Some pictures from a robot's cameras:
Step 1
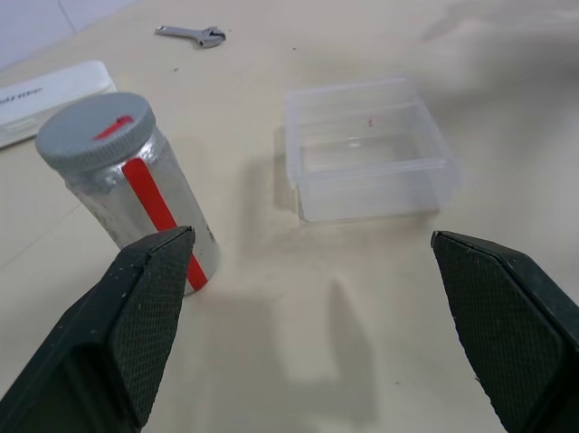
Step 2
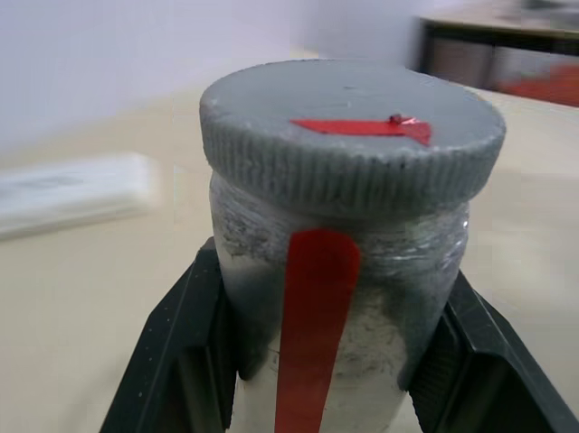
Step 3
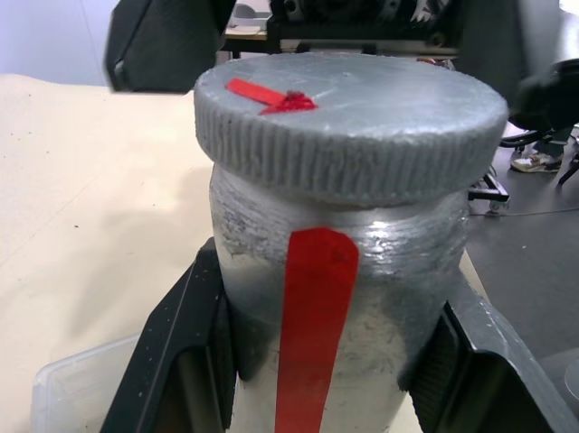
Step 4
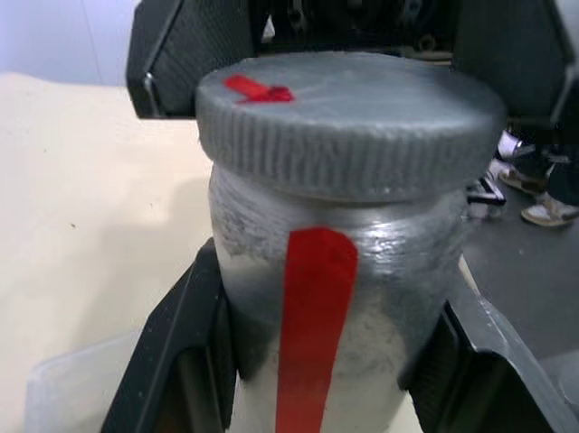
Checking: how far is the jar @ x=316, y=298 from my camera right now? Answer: ~2 in
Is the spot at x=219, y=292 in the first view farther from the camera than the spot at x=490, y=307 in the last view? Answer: yes
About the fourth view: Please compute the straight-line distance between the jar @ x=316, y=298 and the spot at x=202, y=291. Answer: ~1 in
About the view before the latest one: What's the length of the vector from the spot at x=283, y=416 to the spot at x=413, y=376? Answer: ~1 in
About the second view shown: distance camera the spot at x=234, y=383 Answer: ~3 in
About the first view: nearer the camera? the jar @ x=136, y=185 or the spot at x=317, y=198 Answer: the jar @ x=136, y=185
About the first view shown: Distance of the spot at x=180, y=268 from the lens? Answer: ~4 in
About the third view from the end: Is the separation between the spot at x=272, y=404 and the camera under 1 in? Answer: no
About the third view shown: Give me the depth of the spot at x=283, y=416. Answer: ~3 in
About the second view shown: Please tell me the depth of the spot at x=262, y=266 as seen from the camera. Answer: ~2 in
